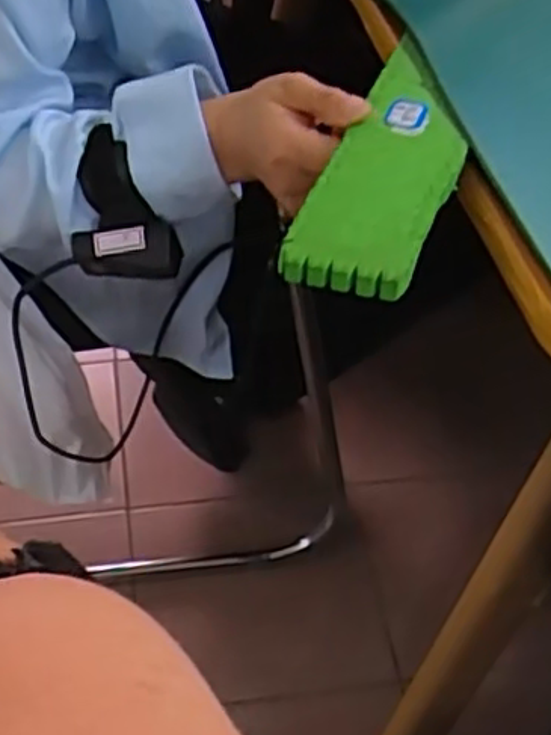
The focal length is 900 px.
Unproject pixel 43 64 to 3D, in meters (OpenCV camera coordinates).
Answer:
(-0.167, -0.217, 0.660)

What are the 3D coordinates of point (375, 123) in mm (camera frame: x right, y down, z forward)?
(55, -134, 511)

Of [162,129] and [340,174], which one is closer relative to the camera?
[340,174]

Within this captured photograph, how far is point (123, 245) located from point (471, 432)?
2.441 feet

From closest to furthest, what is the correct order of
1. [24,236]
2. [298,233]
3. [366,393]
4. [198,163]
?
[298,233] < [198,163] < [24,236] < [366,393]

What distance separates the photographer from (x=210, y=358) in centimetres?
94.2

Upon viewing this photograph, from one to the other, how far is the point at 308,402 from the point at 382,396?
0.425 ft

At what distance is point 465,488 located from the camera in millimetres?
1275

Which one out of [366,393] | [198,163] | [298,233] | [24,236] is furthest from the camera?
[366,393]

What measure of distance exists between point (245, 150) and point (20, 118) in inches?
7.42

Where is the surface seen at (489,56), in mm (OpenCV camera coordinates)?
(182, -263, 793)

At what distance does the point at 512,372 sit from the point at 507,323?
7.5cm

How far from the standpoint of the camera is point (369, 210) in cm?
43.6

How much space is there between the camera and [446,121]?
1.682 ft

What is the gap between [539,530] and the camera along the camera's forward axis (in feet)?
2.144

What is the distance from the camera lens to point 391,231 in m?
0.427

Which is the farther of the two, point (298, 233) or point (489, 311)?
point (489, 311)

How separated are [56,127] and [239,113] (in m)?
0.158

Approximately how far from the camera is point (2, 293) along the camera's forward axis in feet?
2.599

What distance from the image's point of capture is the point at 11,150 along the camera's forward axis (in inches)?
24.83

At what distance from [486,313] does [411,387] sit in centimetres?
15.9

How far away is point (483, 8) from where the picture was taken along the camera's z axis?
77.8 cm
